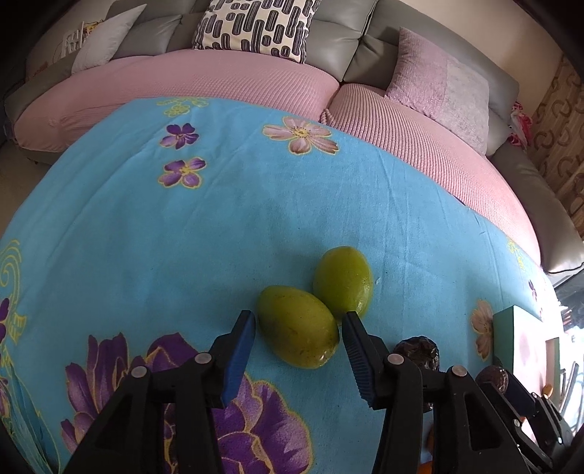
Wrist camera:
Work out how far the surface at (287, 205) is from the camera's viewpoint.
Roughly 17.4 cm.
Please determine whether the surface at (183, 208) is closer to the camera than the surface at (378, 370).
No
Tell me the distance from the viewpoint to the surface at (314, 144).
Maybe 22.8 cm.
depth of the surface at (300, 192)
I'd estimate 18.4 cm.
How far away from the viewer does the surface at (232, 111) sit?
Maybe 22.7 cm.
Straight-line distance, the surface at (183, 208) to the surface at (378, 370)?
About 15.8 cm apart.
At what distance from the camera does the surface at (254, 335) appear?
Its depth is about 11.0 cm.
